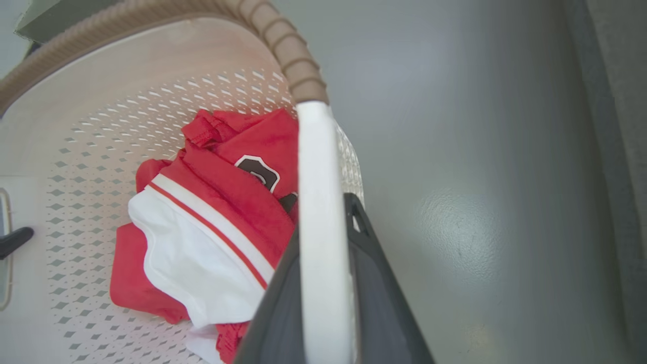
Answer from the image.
The camera is separated from point <175, 73> by 0.166 m.
Looking at point <380, 125> and point <270, 186>, the camera sits closer to point <270, 186>.
Looking through the camera, the clothes at <212, 222> is about 0.164 m away.
Taking depth into account, the clothes at <212, 222> and point <111, 338> are 0.143 m apart.
From the lens, point <91, 110> is about 0.184 m away.
Depth-wise, of point <325, 53> and point <111, 338>, the nearer is point <111, 338>.
The 3D distance between point <175, 73> and point <91, 110> comes to 0.083 m.
The distance between the lens and point <513, 313> is 0.234 m.
